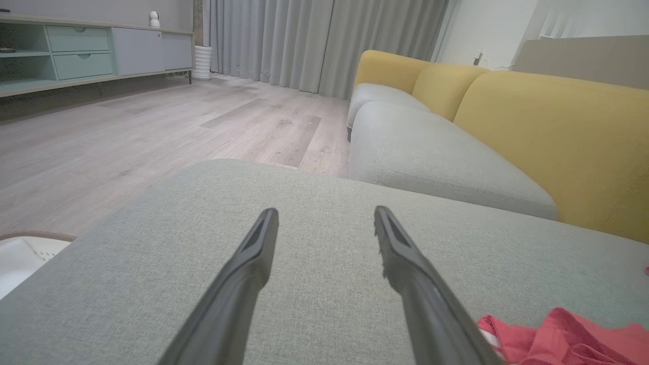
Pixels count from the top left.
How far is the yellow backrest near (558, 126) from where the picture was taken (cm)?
78.9 cm
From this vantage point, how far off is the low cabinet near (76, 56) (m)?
1.403 m
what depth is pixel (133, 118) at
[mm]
1516 mm
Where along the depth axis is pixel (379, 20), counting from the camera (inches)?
124.8 in
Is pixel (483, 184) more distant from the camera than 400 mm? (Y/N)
Y
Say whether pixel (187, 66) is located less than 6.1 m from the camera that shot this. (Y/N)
Y
